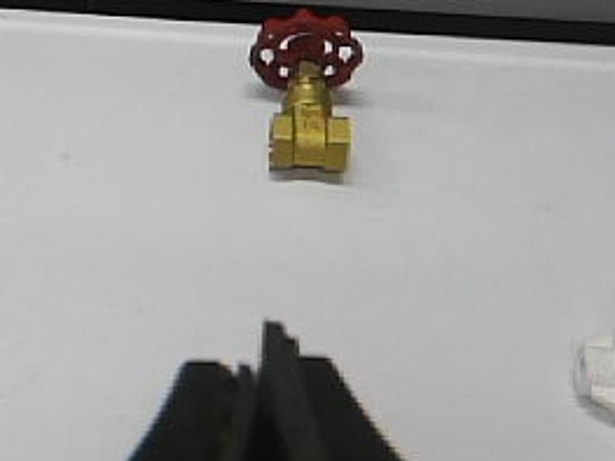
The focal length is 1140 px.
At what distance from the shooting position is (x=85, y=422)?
1.291ft

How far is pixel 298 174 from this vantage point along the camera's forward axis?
1.648 feet

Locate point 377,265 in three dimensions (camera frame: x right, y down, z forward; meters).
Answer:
(0.028, 0.014, 0.466)

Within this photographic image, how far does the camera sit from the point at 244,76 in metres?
0.552

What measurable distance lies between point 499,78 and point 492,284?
14.5 cm

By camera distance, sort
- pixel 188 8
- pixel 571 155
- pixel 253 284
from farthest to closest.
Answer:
pixel 188 8 → pixel 571 155 → pixel 253 284

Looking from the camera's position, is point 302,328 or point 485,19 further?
point 485,19

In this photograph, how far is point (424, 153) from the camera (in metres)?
0.522

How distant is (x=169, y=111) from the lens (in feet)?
1.724

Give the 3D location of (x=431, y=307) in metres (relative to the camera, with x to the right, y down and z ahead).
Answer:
(0.048, 0.030, 0.452)

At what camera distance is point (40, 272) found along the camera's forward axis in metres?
0.442

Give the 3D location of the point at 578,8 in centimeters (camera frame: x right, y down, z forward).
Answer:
(13.9, -11.5, 59.4)

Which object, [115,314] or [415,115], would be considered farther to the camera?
[415,115]

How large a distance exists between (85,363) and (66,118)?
0.473 feet

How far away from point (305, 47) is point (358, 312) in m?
0.137

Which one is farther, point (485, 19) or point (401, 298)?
point (485, 19)

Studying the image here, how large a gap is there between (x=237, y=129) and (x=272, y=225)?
2.55 inches

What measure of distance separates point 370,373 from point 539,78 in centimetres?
21.7

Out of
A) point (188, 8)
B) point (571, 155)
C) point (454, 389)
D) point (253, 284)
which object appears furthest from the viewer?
point (188, 8)

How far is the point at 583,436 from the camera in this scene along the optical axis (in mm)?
414

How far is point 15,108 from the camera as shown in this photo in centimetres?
51.5

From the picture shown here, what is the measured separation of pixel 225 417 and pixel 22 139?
1.359 feet

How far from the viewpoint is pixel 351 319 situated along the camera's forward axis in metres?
0.442
